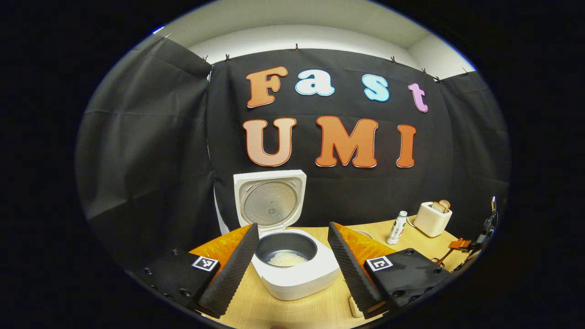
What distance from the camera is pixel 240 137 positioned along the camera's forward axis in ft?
2.96

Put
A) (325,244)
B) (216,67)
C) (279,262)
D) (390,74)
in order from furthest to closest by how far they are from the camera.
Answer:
1. (216,67)
2. (390,74)
3. (325,244)
4. (279,262)

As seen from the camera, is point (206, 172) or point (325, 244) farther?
point (206, 172)

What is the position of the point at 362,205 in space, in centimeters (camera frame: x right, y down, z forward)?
(43.8, 27.4, 81.1)

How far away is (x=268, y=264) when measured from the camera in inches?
12.35

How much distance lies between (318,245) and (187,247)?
75.8 cm

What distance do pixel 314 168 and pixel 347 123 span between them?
0.36 meters

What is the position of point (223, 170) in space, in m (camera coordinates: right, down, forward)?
(-0.472, 0.026, 0.926)

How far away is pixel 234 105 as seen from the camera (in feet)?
2.87

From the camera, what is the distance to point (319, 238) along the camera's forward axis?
0.65 metres

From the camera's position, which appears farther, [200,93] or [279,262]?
[200,93]

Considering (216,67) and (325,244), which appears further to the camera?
(216,67)

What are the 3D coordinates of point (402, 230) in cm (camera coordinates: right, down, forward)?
(48.7, 31.8, 45.3)

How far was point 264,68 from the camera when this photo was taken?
0.79 m

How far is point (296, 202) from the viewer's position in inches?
19.58

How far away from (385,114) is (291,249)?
38.87 inches

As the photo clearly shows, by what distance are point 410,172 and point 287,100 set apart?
3.183 ft

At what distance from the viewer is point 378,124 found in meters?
0.75

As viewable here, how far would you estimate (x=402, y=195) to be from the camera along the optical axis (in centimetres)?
78.0

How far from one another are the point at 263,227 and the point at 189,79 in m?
1.12

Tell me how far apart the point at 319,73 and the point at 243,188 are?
89.2 centimetres

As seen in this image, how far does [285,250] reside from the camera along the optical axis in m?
0.49

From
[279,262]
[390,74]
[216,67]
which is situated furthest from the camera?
[216,67]
